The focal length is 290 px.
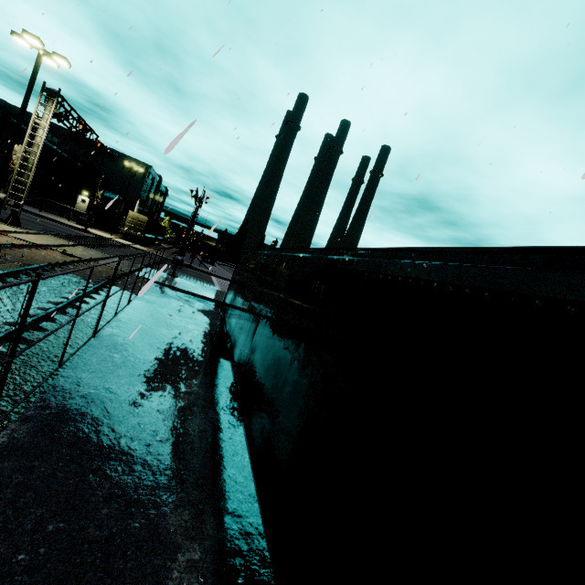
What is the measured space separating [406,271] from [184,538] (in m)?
4.20

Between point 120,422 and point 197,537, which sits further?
point 120,422

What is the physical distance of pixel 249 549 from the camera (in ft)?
12.6

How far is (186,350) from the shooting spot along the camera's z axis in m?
9.95

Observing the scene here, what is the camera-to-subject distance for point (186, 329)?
12.2 metres

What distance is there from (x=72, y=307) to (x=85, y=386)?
420 centimetres

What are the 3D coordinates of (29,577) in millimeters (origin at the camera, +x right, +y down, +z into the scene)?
(-2497, 2705, 2779)

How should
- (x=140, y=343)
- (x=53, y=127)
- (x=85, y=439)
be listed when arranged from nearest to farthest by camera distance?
(x=85, y=439), (x=140, y=343), (x=53, y=127)

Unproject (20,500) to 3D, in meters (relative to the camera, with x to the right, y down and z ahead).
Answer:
(-3.09, 2.37, 3.33)

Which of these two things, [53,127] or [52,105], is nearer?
[52,105]

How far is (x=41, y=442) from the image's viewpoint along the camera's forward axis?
4016 millimetres

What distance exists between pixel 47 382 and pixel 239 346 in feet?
11.3

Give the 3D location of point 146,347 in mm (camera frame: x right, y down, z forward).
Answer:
(-4221, 1601, 8469)

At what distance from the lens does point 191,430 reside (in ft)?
19.1

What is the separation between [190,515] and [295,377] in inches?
104

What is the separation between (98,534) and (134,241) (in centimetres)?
4828

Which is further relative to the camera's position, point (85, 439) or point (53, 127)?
point (53, 127)

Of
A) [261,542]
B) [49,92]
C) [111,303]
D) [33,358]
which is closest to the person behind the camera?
[261,542]

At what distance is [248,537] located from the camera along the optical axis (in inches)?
158

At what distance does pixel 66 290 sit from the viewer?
10008mm

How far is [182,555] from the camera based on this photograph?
3.47 m

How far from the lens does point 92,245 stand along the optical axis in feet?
77.4

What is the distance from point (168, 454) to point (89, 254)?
18309 millimetres
